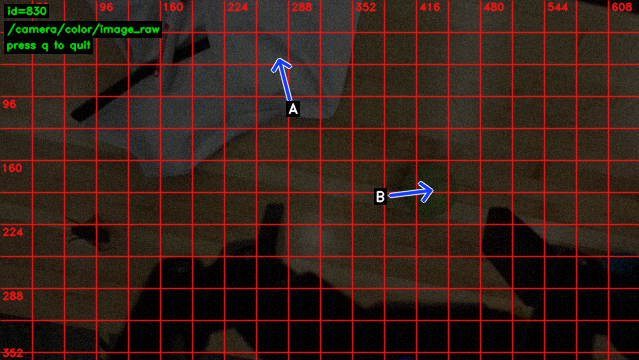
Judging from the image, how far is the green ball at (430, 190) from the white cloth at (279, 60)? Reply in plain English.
A straight line from the green ball at (430, 190) to the white cloth at (279, 60) would be 23 cm long.
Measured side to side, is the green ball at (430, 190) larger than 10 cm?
No
